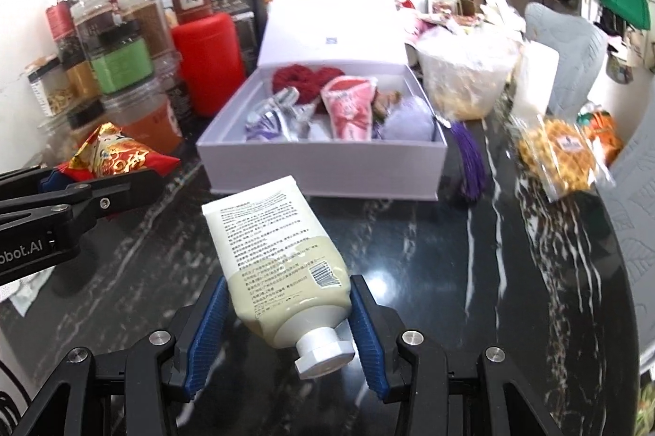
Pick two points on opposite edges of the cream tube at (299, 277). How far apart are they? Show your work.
Physical size ≈ 4.7 cm
Edges: (231, 300), (344, 262)
Apparent size = √((344 - 231)² + (300 - 262)²) = 119 px
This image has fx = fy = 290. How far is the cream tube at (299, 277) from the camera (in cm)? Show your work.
Depth = focal length · physical size / apparent size = 290 · 4.7 / 119 = 11.5 cm
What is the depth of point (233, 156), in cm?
25.8
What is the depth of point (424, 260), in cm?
20.1
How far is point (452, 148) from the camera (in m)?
0.293
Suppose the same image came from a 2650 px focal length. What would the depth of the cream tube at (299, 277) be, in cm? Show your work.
Depth = focal length · physical size / apparent size = 2650 · 4.7 / 119 = 104.7 cm
